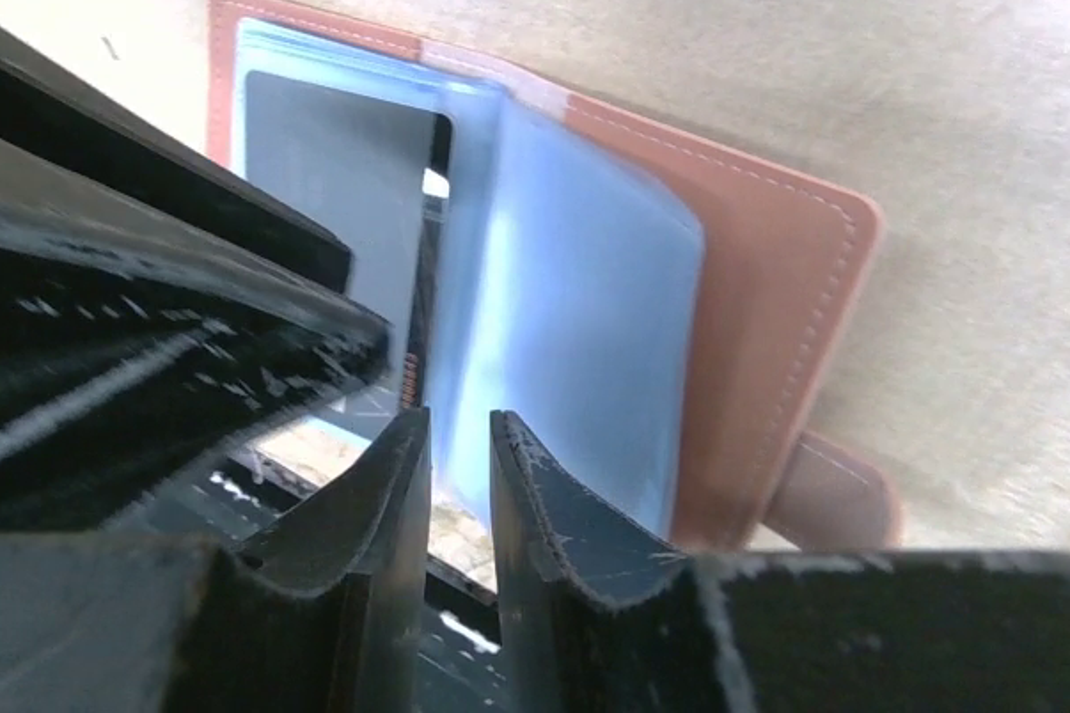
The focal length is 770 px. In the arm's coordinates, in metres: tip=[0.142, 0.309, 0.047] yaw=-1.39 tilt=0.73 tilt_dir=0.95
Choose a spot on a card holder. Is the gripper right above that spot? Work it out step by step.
Card holder: at (794, 229)
Spot straight below the gripper: (515, 391)
Error right in the picture ≈ 0.052 m
Error up in the picture ≈ 0.041 m
Picture right, in the arm's axes = (cos(yaw), sin(yaw)) = (cos(-1.39), sin(-1.39)) = (0.180, -0.984)
Picture up, in the arm's axes = (-sin(yaw), cos(yaw)) = (0.984, 0.180)
Move = error right × picture right + error up × picture up = 0.052 × (0.180, -0.984) + 0.041 × (0.984, 0.180) = (0.050, -0.044) m
Target = tip + move = (0.142, 0.309) + (0.050, -0.044) = (0.192, 0.265) m
Distance to move = √(0.050² + (-0.044)²) = 0.067 m
Lined up (within 0.02 m)? 0.067 ≥ 0.02, so no
